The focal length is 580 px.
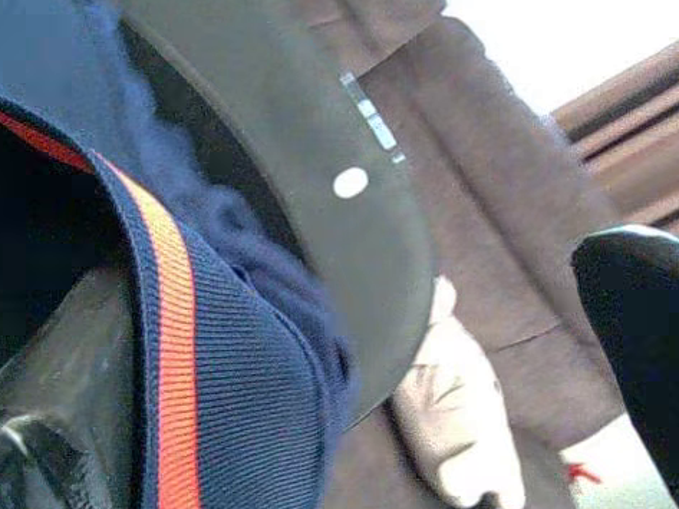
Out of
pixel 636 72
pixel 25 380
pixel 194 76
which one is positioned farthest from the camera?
pixel 636 72

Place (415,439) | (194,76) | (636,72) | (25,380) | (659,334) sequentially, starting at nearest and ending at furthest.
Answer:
(25,380), (659,334), (194,76), (415,439), (636,72)

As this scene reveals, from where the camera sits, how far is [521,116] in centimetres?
108.7

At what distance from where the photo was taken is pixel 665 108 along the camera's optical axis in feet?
3.966

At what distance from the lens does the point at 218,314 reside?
3.14 inches

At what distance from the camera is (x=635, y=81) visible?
121.7 centimetres

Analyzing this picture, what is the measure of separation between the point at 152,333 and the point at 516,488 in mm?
873

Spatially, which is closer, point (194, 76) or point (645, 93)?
point (194, 76)

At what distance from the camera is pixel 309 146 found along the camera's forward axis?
0.416 metres

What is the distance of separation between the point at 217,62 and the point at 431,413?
0.609m

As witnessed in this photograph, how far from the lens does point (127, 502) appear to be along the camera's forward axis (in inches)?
2.51

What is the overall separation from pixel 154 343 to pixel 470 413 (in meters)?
0.812

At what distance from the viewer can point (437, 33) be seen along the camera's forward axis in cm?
105.3

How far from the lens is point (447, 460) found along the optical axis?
0.815 metres

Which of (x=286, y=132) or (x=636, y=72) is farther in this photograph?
(x=636, y=72)

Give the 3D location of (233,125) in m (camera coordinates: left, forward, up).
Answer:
(0.069, 0.367, 0.083)

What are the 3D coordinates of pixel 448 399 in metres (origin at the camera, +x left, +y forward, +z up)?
(-0.157, 0.845, -0.210)

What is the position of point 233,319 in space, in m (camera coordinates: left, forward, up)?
(0.016, 0.083, -0.009)

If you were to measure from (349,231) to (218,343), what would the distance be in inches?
13.09

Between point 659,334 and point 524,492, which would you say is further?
point 524,492

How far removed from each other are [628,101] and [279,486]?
1.329 meters

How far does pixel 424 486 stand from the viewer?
834 mm

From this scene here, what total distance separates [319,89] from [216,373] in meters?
0.382
